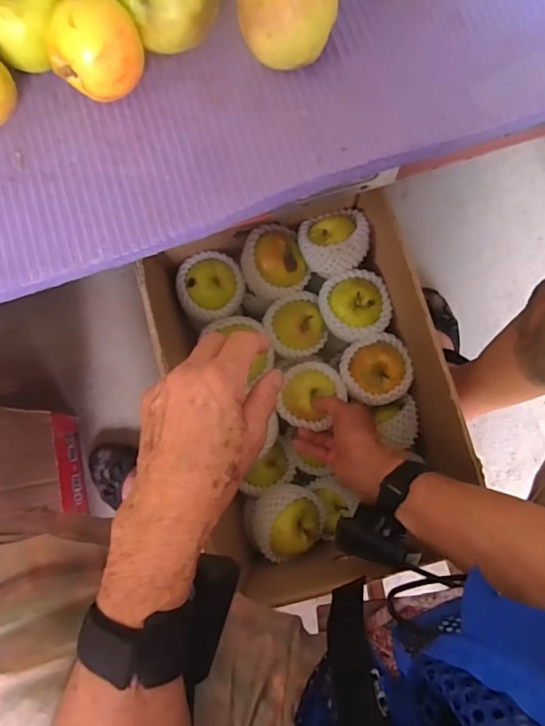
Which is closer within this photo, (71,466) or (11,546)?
(11,546)

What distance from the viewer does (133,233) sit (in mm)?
313

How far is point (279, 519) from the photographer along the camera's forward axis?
528 mm

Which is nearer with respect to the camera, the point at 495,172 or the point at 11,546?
the point at 11,546

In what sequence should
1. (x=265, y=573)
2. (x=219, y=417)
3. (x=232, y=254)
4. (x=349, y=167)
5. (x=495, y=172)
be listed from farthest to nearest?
(x=495, y=172)
(x=232, y=254)
(x=265, y=573)
(x=349, y=167)
(x=219, y=417)

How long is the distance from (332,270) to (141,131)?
287 mm

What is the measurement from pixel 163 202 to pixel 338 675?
32.8 centimetres

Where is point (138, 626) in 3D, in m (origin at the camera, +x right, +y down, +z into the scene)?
(-0.067, 0.133, 0.236)

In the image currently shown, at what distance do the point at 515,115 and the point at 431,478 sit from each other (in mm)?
275

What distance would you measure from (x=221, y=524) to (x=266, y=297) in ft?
0.910

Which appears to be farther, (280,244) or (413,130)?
(280,244)

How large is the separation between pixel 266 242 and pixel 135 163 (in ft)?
0.821

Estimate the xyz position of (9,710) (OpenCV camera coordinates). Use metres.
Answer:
(-0.140, 0.185, 0.252)

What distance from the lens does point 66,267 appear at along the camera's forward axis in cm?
31.4

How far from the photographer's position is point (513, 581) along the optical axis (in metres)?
0.310

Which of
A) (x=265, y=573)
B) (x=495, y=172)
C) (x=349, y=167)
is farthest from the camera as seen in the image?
(x=495, y=172)

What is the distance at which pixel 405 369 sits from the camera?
0.549m

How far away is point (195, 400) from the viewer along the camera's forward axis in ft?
0.880

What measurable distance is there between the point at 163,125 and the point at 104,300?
0.444m

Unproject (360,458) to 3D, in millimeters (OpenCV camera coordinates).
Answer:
(87, 94, 460)

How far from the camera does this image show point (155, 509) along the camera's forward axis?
252 millimetres

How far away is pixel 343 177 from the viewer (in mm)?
302

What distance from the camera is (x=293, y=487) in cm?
55.7
